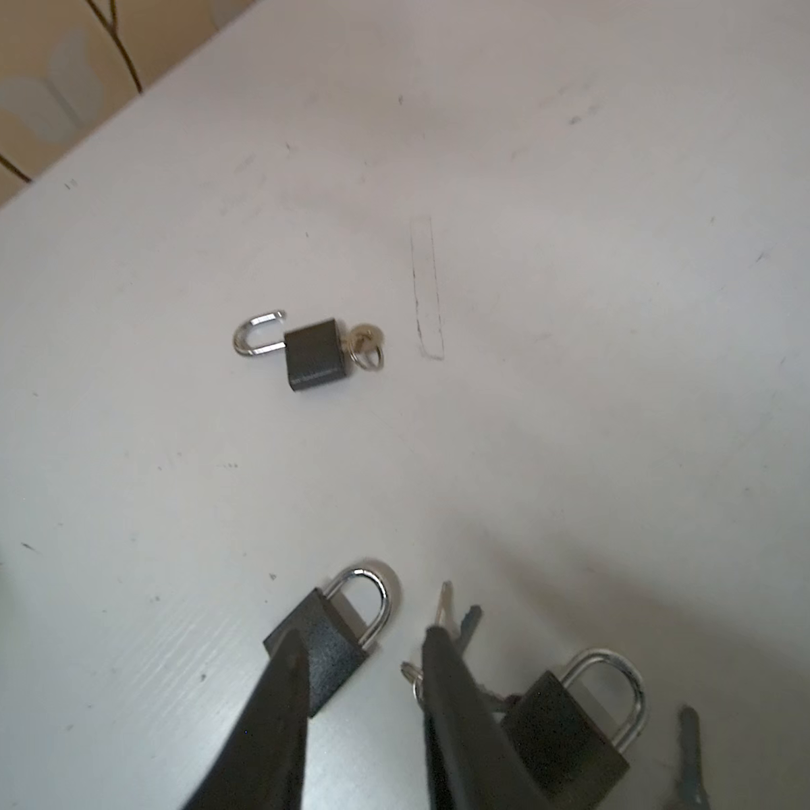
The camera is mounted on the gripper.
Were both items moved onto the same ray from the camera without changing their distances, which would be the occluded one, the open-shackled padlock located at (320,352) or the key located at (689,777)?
the open-shackled padlock
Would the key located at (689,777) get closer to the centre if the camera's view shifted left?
no
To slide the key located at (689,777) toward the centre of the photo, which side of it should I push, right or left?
right
